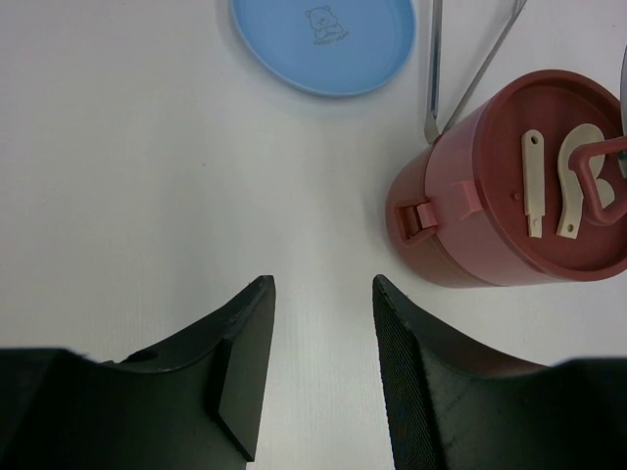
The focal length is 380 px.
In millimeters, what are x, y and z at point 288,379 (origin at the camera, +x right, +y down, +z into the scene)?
(-27, 130, 345)

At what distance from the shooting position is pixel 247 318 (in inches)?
3.97

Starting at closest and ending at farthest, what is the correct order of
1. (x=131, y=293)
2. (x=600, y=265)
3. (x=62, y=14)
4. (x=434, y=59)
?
(x=600, y=265) < (x=131, y=293) < (x=62, y=14) < (x=434, y=59)

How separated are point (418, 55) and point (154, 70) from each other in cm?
29.0

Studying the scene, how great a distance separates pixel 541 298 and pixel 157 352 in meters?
0.448

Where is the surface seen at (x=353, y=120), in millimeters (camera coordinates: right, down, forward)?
(37, -122, 406)

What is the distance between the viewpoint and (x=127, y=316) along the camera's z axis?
0.323 metres

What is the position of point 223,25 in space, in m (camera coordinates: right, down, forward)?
(-0.098, -0.216, 0.391)

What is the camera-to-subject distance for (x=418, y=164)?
0.325 m

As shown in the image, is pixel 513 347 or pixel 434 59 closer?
pixel 513 347

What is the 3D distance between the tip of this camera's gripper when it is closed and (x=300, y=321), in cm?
21.7

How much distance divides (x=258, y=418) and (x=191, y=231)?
25.5 centimetres

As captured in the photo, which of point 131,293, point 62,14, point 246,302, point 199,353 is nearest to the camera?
point 199,353

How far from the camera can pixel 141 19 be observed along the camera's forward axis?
1.220 ft

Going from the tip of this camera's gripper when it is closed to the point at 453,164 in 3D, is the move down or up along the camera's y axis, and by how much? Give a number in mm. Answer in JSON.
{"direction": "up", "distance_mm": 68}

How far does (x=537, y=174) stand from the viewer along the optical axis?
0.816 feet

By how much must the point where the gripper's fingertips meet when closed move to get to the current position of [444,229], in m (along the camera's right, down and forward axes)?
(0.091, -0.024, 0.131)

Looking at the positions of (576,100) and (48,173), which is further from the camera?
(48,173)

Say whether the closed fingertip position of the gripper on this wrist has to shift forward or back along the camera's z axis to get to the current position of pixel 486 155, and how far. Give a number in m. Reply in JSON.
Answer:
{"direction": "forward", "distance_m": 0.090}

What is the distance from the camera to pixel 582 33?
51.1cm

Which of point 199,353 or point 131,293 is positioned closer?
point 199,353

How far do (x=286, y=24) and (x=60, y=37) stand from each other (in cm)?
21.6

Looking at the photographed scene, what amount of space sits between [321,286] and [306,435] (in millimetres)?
134

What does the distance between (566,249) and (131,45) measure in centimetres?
41.0

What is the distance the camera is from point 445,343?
3.28 inches

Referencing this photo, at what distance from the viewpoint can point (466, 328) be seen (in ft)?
1.296

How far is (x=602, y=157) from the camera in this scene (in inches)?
9.98
